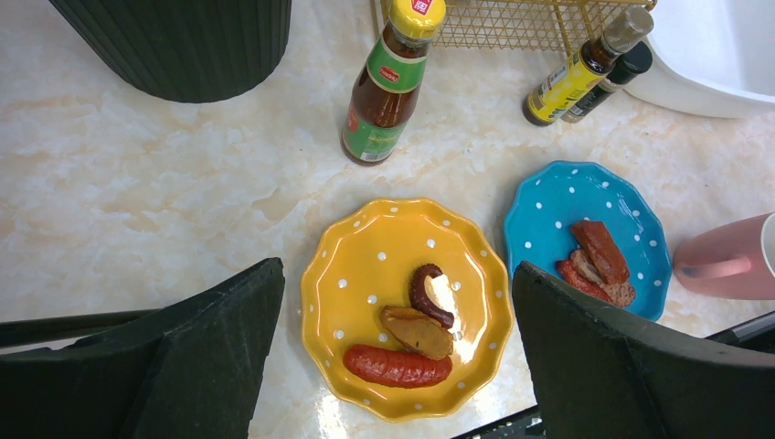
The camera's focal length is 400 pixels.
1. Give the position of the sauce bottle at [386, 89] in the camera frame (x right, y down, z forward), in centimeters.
(-0.6, -9.2, 28.0)
